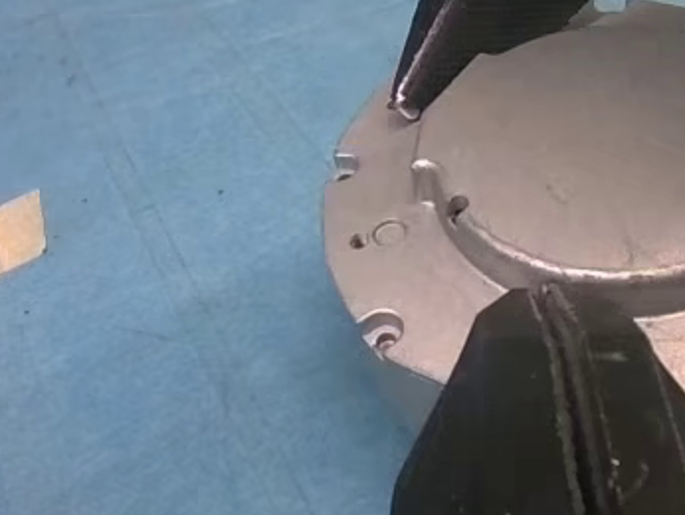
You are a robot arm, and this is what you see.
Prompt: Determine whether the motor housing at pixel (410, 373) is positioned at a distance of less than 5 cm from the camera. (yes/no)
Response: no

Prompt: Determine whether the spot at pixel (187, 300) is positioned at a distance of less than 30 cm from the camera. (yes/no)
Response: yes

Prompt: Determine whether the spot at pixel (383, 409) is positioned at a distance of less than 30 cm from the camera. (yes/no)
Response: yes

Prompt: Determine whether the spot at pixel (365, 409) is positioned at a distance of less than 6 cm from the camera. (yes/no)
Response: no

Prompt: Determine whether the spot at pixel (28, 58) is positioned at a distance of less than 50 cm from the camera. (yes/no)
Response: yes

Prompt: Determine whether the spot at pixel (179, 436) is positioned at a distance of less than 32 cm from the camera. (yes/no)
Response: yes

